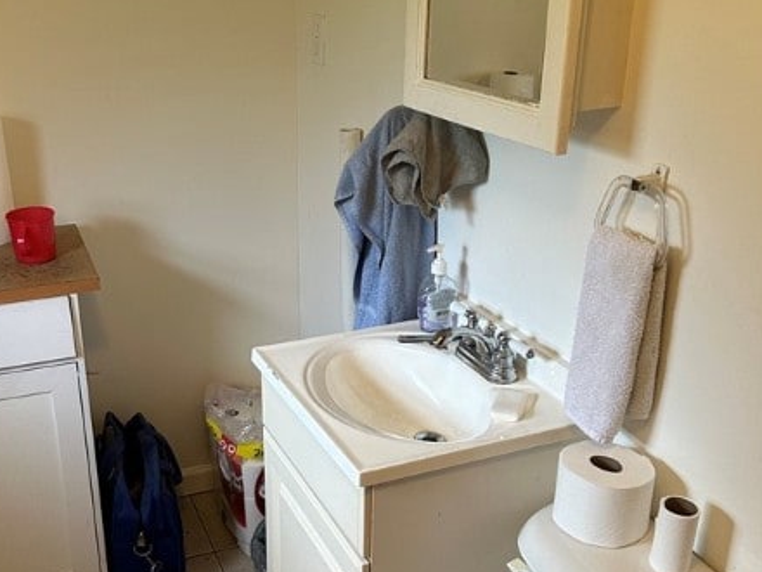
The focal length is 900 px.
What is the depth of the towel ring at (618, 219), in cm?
123.4
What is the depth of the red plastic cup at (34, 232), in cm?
200.2
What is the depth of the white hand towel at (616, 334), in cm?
127.1
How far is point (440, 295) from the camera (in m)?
1.735
